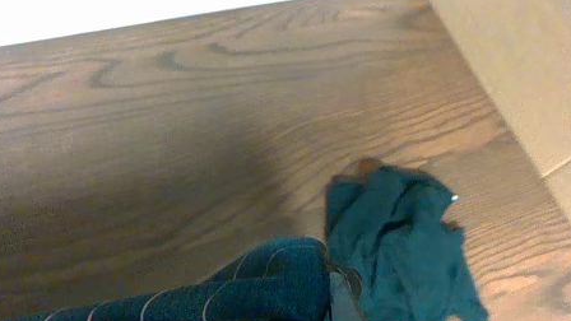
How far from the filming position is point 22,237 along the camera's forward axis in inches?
18.81

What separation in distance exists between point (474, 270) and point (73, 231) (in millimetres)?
480

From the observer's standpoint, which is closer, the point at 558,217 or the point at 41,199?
the point at 41,199

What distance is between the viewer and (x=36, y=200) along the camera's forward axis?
0.497 m

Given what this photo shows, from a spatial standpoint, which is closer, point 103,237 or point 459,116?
point 103,237

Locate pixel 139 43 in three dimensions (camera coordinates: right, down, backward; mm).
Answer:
(-209, -168, -607)

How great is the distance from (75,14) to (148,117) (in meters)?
0.173

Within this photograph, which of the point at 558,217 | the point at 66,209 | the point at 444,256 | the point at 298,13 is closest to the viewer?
the point at 444,256

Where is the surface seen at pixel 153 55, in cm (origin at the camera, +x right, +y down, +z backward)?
(-18.7, -15.0, -60.1)

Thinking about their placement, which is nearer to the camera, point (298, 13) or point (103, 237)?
point (103, 237)

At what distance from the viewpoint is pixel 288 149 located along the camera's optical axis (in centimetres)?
55.4

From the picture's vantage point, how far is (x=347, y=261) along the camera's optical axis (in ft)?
1.452

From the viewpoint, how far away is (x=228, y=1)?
2.077 ft

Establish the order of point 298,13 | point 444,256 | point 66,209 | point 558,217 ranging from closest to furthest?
point 444,256 → point 66,209 → point 558,217 → point 298,13

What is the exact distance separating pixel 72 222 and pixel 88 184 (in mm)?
49

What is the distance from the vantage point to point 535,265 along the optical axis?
1.673ft

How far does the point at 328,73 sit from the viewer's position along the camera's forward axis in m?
0.614

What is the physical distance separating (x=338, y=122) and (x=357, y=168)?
74mm

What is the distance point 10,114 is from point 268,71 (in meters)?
0.335

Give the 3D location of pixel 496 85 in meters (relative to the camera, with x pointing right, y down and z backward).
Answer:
(0.314, -0.111, -0.592)

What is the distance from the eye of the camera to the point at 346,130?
574 mm

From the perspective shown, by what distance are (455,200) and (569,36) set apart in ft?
0.782

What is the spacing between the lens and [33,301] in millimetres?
450
